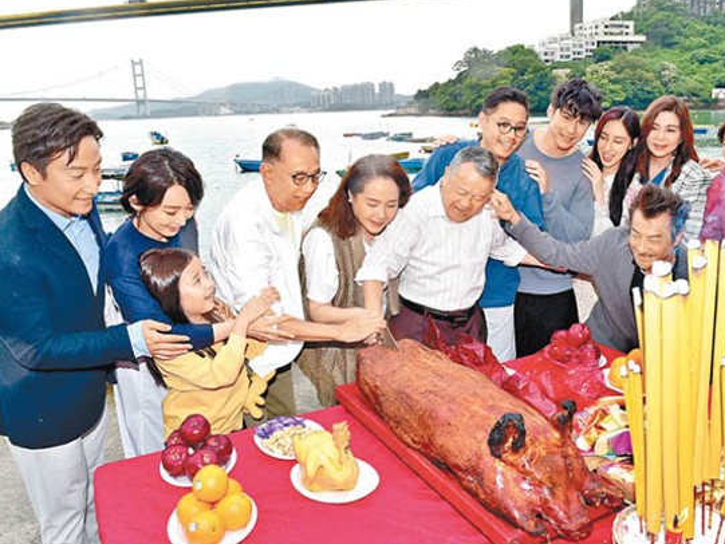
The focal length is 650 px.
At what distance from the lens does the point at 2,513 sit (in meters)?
2.70

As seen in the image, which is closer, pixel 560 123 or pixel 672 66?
pixel 560 123

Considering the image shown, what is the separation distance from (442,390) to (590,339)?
87 cm

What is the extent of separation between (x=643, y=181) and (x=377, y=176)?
133 cm

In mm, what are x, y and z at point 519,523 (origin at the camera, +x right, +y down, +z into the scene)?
(280, 448, 1163)

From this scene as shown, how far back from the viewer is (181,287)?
6.21 ft

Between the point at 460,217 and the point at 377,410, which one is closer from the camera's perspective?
the point at 377,410

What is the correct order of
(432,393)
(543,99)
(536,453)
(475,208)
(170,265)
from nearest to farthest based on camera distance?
(536,453) → (432,393) → (170,265) → (475,208) → (543,99)

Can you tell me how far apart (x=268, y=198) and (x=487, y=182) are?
0.72 metres

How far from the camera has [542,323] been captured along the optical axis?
2786 mm

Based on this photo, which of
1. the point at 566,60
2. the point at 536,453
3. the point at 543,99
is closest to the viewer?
the point at 536,453

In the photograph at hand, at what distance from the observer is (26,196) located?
68.1 inches

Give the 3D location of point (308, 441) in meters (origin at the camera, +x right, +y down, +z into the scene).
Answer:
(-0.12, 0.37, 1.42)

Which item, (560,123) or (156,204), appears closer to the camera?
(156,204)

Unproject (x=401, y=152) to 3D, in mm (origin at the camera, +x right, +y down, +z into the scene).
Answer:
(301, -926, 5021)

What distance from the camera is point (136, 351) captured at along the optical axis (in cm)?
176

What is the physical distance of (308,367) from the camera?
2479 millimetres

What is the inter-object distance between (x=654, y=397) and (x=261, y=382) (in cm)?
158

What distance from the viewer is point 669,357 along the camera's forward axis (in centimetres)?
70

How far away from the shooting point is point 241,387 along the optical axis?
2045 millimetres

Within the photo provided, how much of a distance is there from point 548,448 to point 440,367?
406 millimetres

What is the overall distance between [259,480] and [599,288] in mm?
1542

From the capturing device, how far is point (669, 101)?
2780 mm
